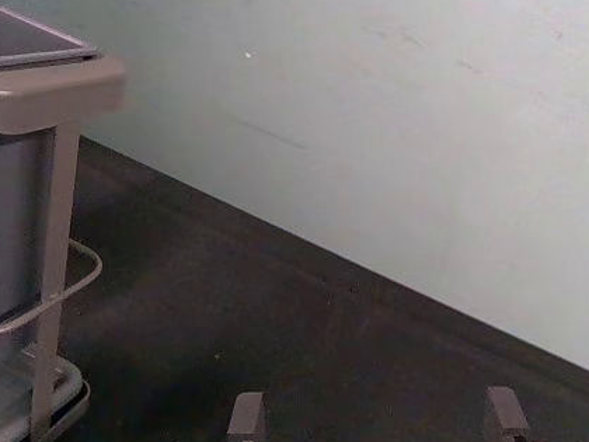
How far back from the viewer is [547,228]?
66.1 centimetres

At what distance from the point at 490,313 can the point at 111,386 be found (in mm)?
576

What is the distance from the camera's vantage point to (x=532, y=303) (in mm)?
706

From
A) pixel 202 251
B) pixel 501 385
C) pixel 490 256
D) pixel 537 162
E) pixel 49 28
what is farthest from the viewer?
pixel 490 256

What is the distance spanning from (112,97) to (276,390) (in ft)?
0.625

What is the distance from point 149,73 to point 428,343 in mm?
595

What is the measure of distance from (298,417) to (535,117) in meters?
0.482

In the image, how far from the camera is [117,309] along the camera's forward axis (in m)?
0.330

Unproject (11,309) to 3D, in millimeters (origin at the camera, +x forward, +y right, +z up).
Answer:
(204, -100, -31)

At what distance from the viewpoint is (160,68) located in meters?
0.782

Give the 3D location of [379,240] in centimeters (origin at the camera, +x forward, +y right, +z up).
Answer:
(75.6, 11.8, -2.7)

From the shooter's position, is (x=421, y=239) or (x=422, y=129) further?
(x=421, y=239)

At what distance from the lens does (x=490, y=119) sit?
639mm

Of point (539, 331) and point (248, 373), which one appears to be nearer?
point (248, 373)

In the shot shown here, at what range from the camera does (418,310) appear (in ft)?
1.288

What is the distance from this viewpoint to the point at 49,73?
0.158 m

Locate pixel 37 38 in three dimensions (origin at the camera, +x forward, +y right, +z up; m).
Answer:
(0.188, -0.086, 0.061)

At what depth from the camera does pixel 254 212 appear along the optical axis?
809 millimetres

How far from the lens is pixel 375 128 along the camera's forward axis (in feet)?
2.289

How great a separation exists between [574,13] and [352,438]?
0.511 metres

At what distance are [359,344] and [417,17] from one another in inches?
16.98

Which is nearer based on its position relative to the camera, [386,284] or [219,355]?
[219,355]

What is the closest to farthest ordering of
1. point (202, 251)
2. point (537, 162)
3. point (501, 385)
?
point (501, 385) → point (202, 251) → point (537, 162)
